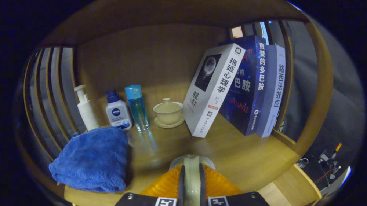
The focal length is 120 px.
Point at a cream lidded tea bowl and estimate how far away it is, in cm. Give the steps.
Pixel: (167, 111)
Opposite edges: (155, 113), (182, 112)
Span in the image = sqrt((182 - 155)**2 + (113 - 112)**2) = 27 px
Physical span ~ 7.0 cm
Depth = focal length * physical span / span in the image = 120 * 7.0 / 27 = 31.1 cm
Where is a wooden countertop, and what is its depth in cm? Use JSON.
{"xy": [244, 152], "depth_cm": 22.5}
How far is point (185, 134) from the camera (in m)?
0.29
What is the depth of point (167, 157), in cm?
22.7
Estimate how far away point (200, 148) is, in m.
0.25
